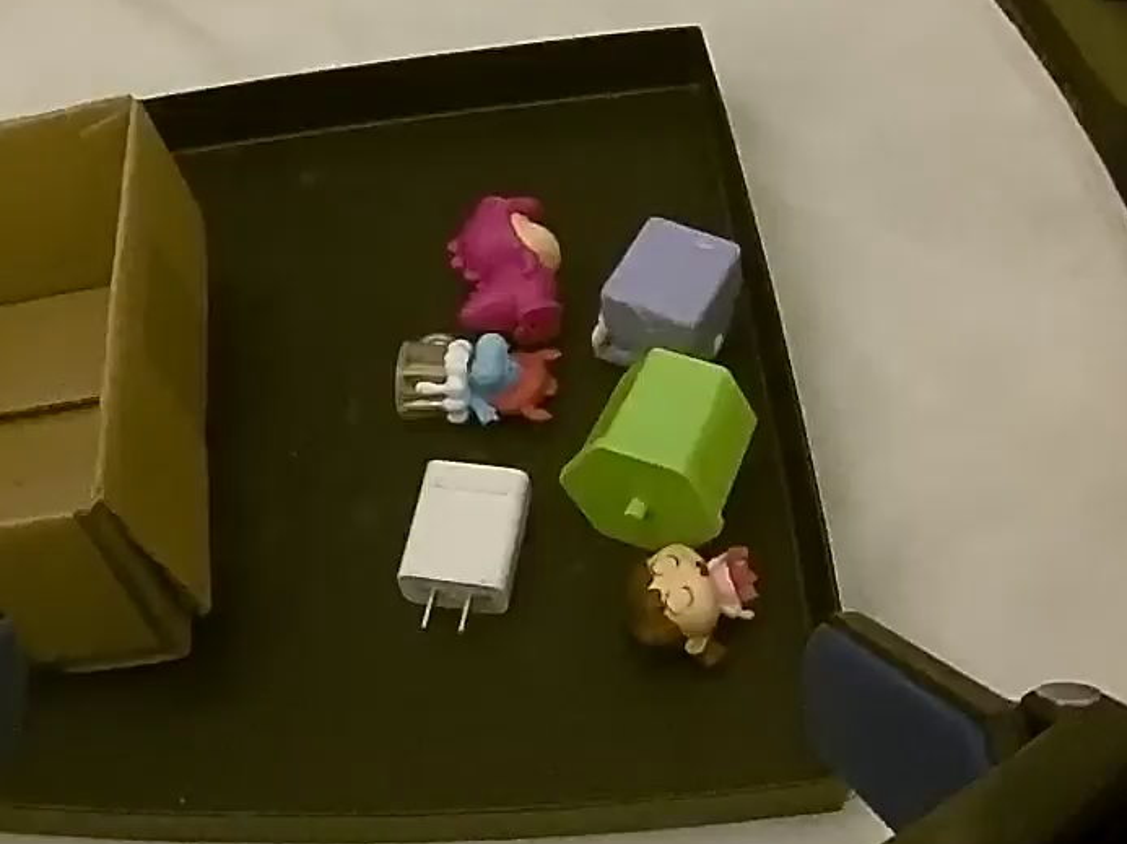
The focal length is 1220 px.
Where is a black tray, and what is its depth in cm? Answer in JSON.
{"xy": [314, 719], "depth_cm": 35.8}
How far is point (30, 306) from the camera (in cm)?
48.9
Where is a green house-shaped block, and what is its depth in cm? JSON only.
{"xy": [664, 467], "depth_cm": 34.8}
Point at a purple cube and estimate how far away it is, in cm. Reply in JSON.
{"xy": [675, 288], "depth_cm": 39.8}
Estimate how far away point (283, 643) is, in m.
0.378
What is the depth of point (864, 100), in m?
0.502
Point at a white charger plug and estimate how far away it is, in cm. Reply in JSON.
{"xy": [464, 532], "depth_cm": 37.8}
